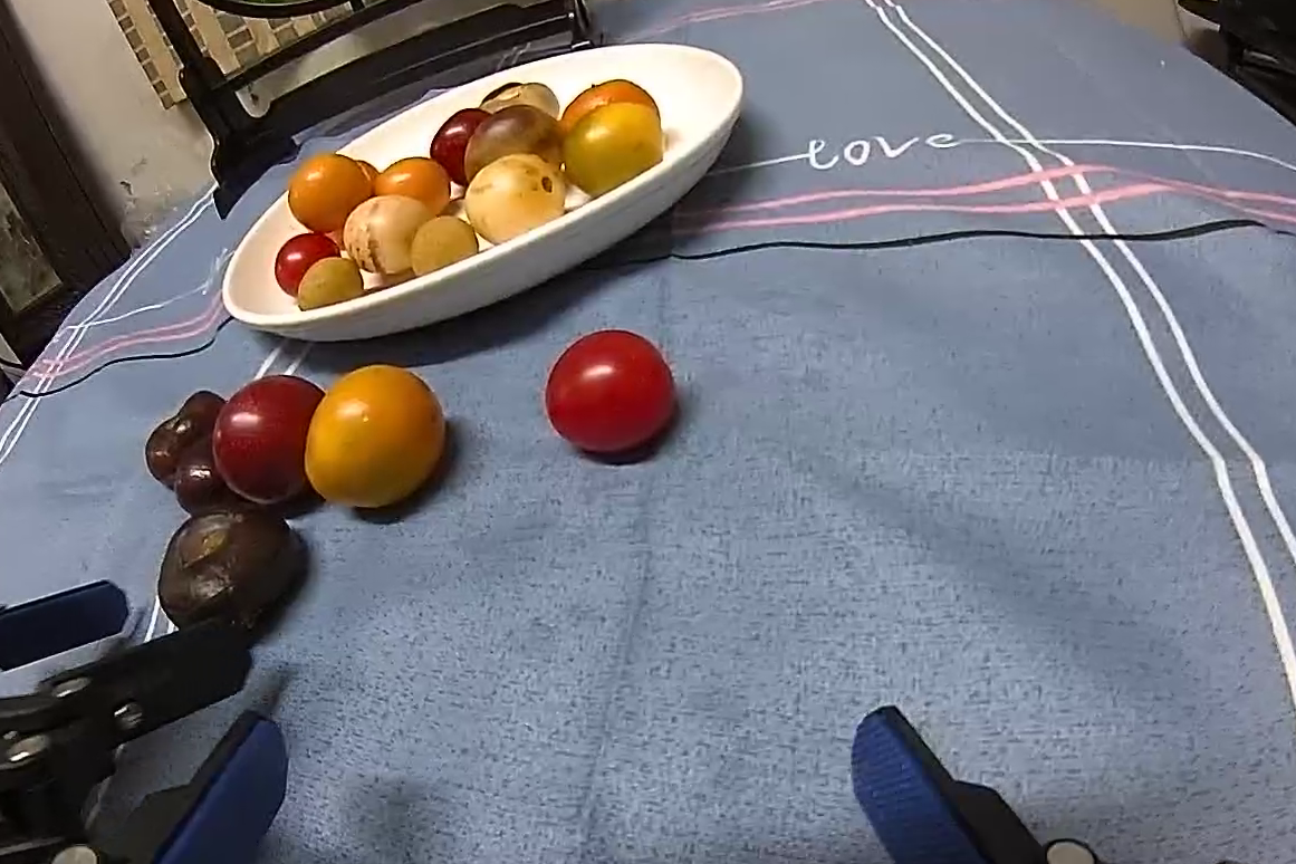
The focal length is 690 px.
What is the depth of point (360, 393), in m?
0.172
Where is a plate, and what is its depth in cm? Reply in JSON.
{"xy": [697, 88], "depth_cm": 26.8}
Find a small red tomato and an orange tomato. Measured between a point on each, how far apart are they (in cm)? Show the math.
Small red tomato: pixel (611, 390), depth ≈ 16.0 cm
Orange tomato: pixel (374, 445), depth ≈ 17.0 cm
Offset in the image plane ≈ 6.1 cm
Depth offset = 17.0 − 16.0 = 1.0 cm
Straight-line distance = √(offset in the image plane² + depth offset²) = √(6.1² + 1.0²) = 6.2 cm
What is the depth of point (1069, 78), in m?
0.220
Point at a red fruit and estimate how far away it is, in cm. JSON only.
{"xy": [262, 425], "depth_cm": 18.6}
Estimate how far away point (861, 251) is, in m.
0.190
